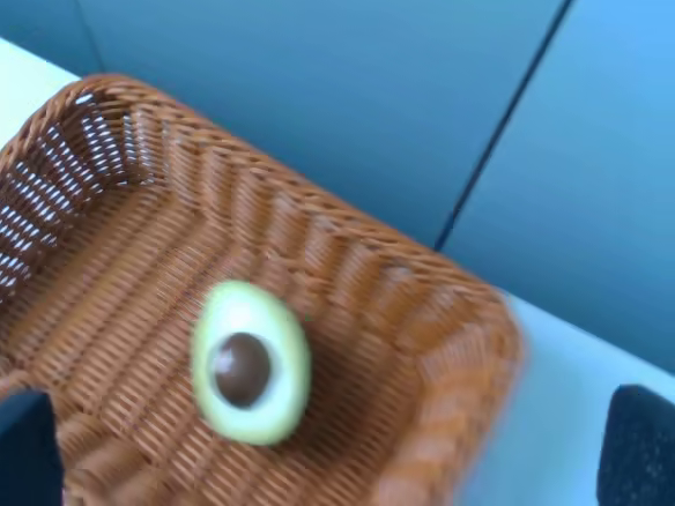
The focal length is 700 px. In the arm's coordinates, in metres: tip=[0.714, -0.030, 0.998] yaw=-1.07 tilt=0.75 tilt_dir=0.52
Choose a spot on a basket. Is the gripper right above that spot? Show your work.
Basket: pixel (421, 298)
Where the gripper would land: (302, 466)
Offset right in the picture ≈ 0.067 m
Offset up in the picture ≈ 0.087 m
Picture right, in the arm's axes = (cos(yaw), sin(yaw)) = (cos(-1.07), sin(-1.07)) = (0.480, -0.877)
Picture up, in the arm's axes = (-sin(yaw), cos(yaw)) = (0.877, 0.480)
Move = offset right × picture right + offset up × picture up = 0.067 × (0.480, -0.877) + 0.087 × (0.877, 0.480) = (0.108, -0.017) m
Goal = tip + move = (0.714, -0.030) + (0.108, -0.017) = (0.822, -0.047) m
Distance to move = √(0.108² + (-0.017)²) = 0.109 m
Lined up (within 0.02 m)? 0.109 ≥ 0.02, so no
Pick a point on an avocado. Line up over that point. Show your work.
Avocado: pixel (250, 361)
Where the gripper would land: (302, 466)
Offset right in the picture ≈ -0.027 m
Offset up in the picture ≈ 0.049 m
Picture right, in the arm's axes = (cos(yaw), sin(yaw)) = (cos(-1.07), sin(-1.07)) = (0.480, -0.877)
Picture up, in the arm's axes = (-sin(yaw), cos(yaw)) = (0.877, 0.480)
Move = offset right × picture right + offset up × picture up = -0.027 × (0.480, -0.877) + 0.049 × (0.877, 0.480) = (0.030, 0.047) m
Goal = tip + move = (0.714, -0.030) + (0.030, 0.047) = (0.744, 0.017) m
Distance to move = √(0.030² + 0.047²) = 0.056 m
Lined up already (within 0.02 m)? 0.056 ≥ 0.02, so no
